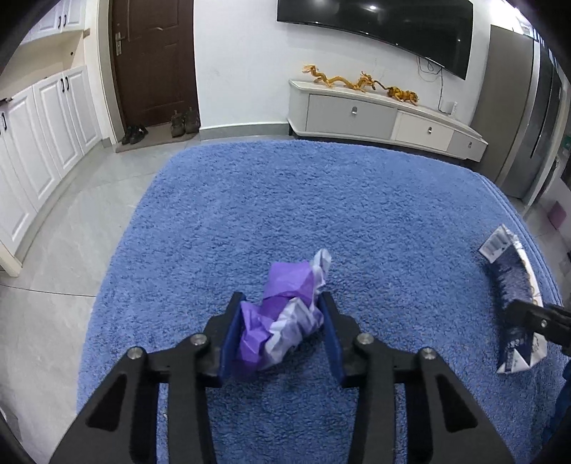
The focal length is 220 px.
What's the camera depth reading for the surface at (x=130, y=353)?
(1) 0.01 metres
(2) 0.03 metres
(3) 0.13 metres
(4) 0.06 metres
4

Where along the depth axis is the surface at (x=158, y=174), counting from the camera?
(1) 0.10 metres
(2) 0.22 metres
2

Can you tell how far the surface at (x=104, y=195) is from the camera?
(1) 0.27 metres
(2) 0.98 metres
(3) 0.52 metres
2

please estimate depth for the surface at (x=202, y=339)
(1) 0.05 metres
(2) 0.12 metres
(3) 0.07 metres
3

Is the surface at (x=250, y=149) more in the foreground than the surface at (x=223, y=175)?
(1) Yes
(2) No
2

